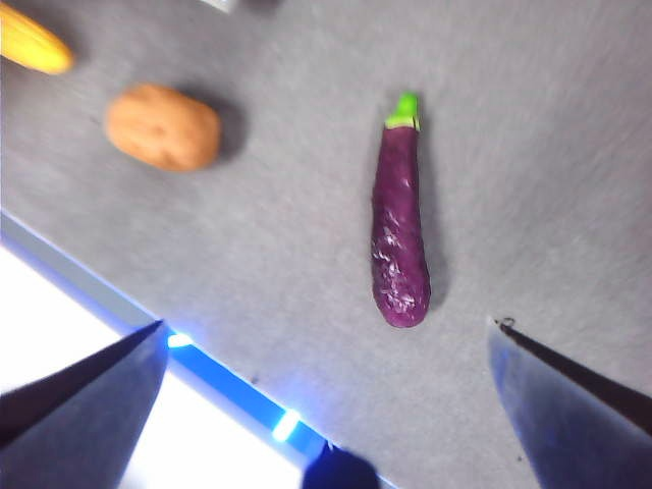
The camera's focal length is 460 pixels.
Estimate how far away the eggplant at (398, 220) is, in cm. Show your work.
Physical span ≈ 15.5 cm
Opposite edges: (393, 113), (403, 327)
Span in pixels = √((403 − 393)² + (327 − 113)²) = 214 px
Depth = focal length × physical span / span in pixels = 460 × 15.5 / 214 = 33.3 cm
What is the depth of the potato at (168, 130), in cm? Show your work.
Physical span ≈ 8.5 cm
Opposite edges: (110, 104), (217, 152)
Span in pixels = √((217 − 110)² + (152 − 104)²) = 117 px
Depth = focal length × physical span / span in pixels = 460 × 8.5 / 117 = 33.4 cm
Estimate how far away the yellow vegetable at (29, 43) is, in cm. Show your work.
Physical span ≈ 3.8 cm
Opposite edges: (18, 63), (41, 25)
Span in pixels = √((41 − 18)² + (63 − 25)²) = 44 px
Depth = focal length × physical span / span in pixels = 460 × 3.8 / 44 = 39.7 cm
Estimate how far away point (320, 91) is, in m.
0.365
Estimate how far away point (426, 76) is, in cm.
34.9
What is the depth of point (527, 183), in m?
0.334
